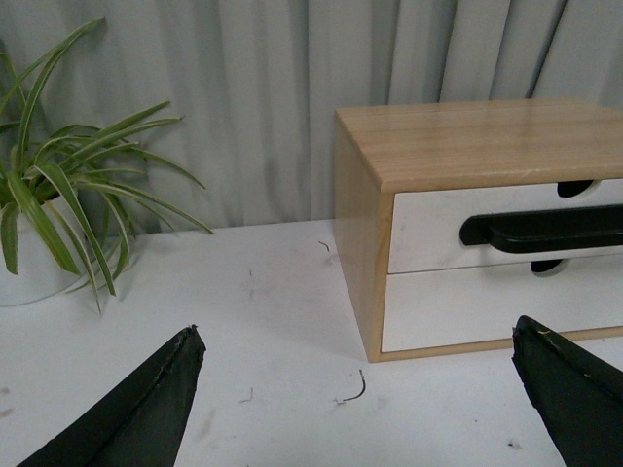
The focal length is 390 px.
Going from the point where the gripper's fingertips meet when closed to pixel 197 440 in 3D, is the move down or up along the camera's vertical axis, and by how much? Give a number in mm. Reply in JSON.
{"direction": "down", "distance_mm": 156}

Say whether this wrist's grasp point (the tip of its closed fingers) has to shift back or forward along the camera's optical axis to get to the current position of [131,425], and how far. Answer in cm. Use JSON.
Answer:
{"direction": "back", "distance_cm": 3.3}

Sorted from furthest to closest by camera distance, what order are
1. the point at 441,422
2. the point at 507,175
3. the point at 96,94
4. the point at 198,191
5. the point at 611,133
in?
the point at 198,191 → the point at 96,94 → the point at 611,133 → the point at 441,422 → the point at 507,175

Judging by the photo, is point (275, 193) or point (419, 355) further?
point (275, 193)

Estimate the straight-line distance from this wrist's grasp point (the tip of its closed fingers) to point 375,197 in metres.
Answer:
0.234

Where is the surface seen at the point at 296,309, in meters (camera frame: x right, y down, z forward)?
(-0.019, 0.089, 0.489)

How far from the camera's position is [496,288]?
1.217 ft

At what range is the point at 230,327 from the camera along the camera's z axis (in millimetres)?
464

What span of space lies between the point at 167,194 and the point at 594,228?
1.829ft

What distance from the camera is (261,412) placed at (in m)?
0.365

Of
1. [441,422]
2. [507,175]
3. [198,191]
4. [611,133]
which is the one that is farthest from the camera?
[198,191]

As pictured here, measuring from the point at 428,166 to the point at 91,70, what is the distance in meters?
0.468

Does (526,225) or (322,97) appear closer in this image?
(526,225)

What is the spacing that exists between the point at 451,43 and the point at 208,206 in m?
0.436

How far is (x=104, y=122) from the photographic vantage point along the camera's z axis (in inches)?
21.72

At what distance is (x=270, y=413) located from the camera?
362mm

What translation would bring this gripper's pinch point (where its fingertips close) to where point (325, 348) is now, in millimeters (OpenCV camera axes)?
(7, 100, 330)

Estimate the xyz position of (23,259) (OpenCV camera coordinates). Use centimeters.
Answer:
(-35.2, 2.5, 47.1)

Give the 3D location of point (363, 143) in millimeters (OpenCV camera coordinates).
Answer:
(52, -96, 389)

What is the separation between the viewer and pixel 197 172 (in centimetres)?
60.9

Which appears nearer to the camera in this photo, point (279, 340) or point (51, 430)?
point (51, 430)

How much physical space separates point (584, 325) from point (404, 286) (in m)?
0.224

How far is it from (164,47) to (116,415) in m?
0.552

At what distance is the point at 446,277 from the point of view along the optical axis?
1.166 ft

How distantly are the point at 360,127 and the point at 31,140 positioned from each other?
462 millimetres

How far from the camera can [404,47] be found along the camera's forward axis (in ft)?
1.742

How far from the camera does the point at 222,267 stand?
1.873ft
